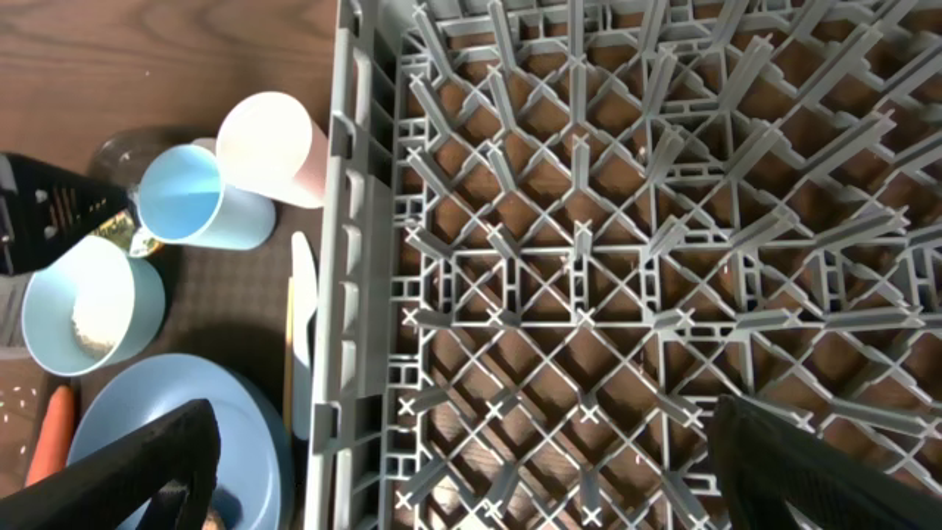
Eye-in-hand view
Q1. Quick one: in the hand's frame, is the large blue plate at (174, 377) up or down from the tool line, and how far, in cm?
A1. Down 17.9 cm

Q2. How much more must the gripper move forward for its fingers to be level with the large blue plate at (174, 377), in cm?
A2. 24.4 cm

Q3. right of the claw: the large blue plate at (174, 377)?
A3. No

